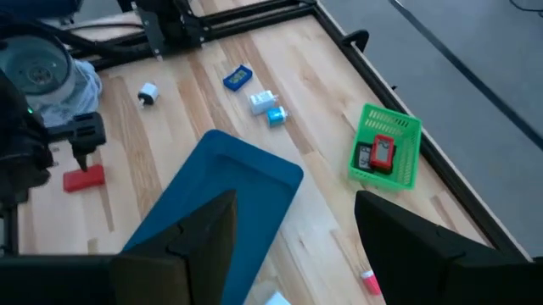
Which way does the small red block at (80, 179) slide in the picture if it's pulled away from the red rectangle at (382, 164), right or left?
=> left
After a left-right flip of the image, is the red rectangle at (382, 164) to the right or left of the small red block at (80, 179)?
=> left
